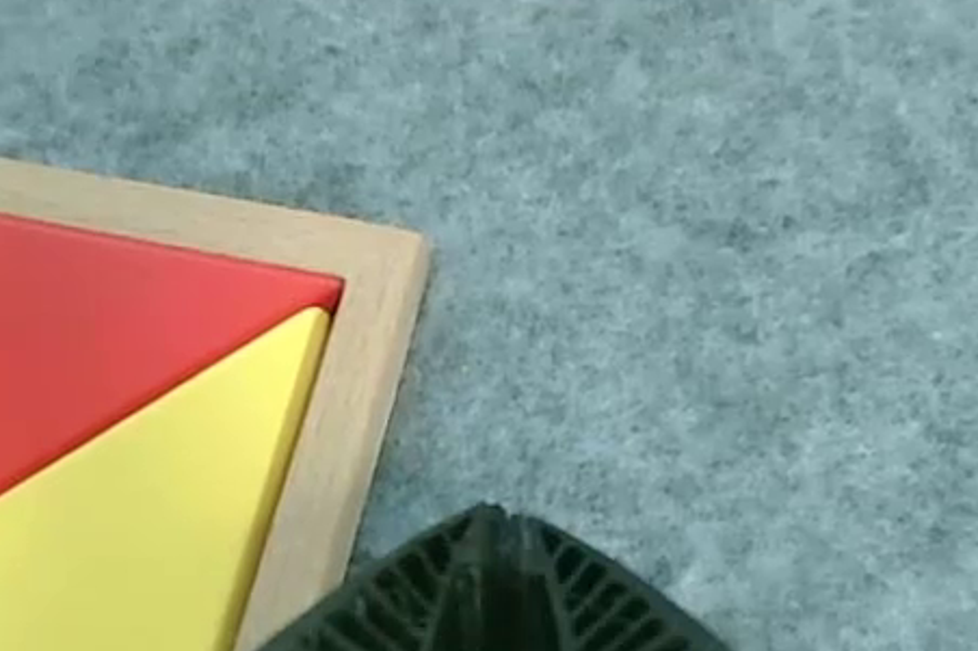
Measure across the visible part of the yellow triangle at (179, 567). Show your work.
Real size ≈ 3.7 cm
Endpoints: (100, 437), (229, 647)
Apparent size = √((229 − 100)² + (647 − 437)²) = 246 px
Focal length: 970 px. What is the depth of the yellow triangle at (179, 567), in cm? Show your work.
Depth = focal length × real size ÷ apparent size = 970 × 3.7 ÷ 246 = 14.6 cm
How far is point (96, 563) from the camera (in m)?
0.140
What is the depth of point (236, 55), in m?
0.173
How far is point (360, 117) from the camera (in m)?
0.167
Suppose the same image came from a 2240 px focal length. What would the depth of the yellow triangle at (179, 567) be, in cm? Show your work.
Depth = focal length × real size ÷ apparent size = 2240 × 3.7 ÷ 246 = 33.7 cm
